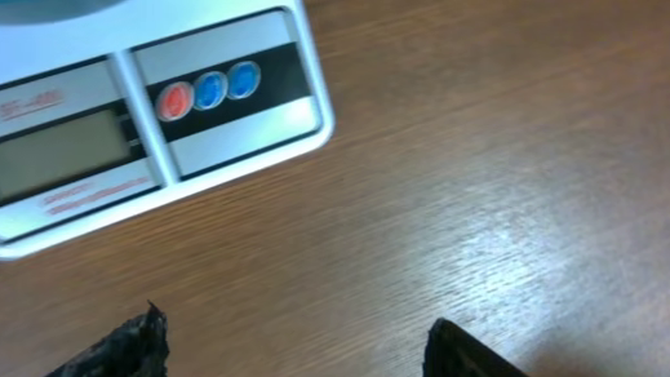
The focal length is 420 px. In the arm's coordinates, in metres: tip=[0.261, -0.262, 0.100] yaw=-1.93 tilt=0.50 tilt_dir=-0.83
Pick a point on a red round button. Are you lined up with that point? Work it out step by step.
Red round button: pixel (174, 105)
Spot straight below the gripper: (246, 258)
Offset right in the picture ≈ -0.032 m
Offset up in the picture ≈ 0.068 m
Picture right, in the arm's axes = (cos(yaw), sin(yaw)) = (cos(-1.93), sin(-1.93)) = (-0.352, -0.936)
Picture up, in the arm's axes = (-sin(yaw), cos(yaw)) = (0.936, -0.352)
Move = offset right × picture right + offset up × picture up = -0.032 × (-0.352, -0.936) + 0.068 × (0.936, -0.352) = (0.075, 0.006) m
New position = tip + move = (0.261, -0.262) + (0.075, 0.006) = (0.336, -0.256) m
Length of the move = √(0.075² + 0.006²) = 0.075 m
Lined up (within 0.02 m)? 0.075 ≥ 0.02, so no
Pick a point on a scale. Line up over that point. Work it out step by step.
Scale: pixel (79, 118)
Spot straight below the gripper: (246, 258)
Offset right in the picture ≈ -0.068 m
Offset up in the picture ≈ 0.061 m
Picture right, in the arm's axes = (cos(yaw), sin(yaw)) = (cos(-1.93), sin(-1.93)) = (-0.352, -0.936)
Picture up, in the arm's axes = (-sin(yaw), cos(yaw)) = (0.936, -0.352)
Move = offset right × picture right + offset up × picture up = -0.068 × (-0.352, -0.936) + 0.061 × (0.936, -0.352) = (0.081, 0.042) m
New position = tip + move = (0.261, -0.262) + (0.081, 0.042) = (0.342, -0.220) m
Length of the move = √(0.081² + 0.042²) = 0.091 m
Lined up already (within 0.02 m)? 0.091 ≥ 0.02, so no
